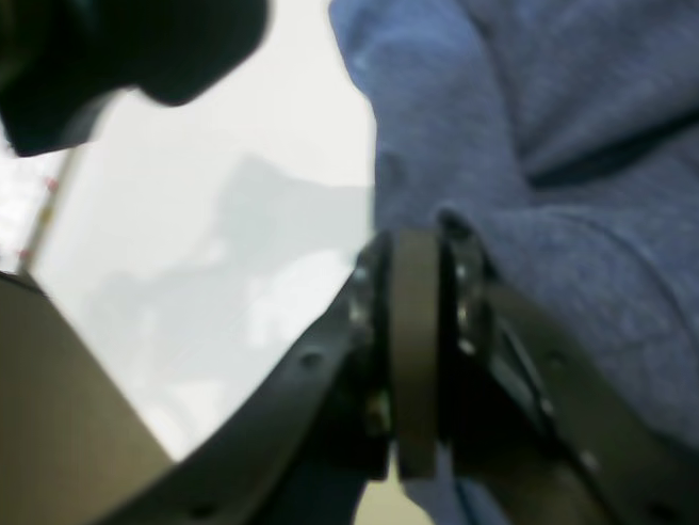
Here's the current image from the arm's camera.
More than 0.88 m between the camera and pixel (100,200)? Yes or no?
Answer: no
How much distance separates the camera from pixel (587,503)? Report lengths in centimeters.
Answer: Close to 5.7 cm.
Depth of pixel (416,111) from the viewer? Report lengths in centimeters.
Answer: That's 19.2 cm.
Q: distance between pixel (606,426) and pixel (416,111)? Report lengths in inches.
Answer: My estimate is 5.7 in.
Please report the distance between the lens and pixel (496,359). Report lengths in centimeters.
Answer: 8.3 cm, roughly.
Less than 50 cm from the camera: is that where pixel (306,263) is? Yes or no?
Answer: yes
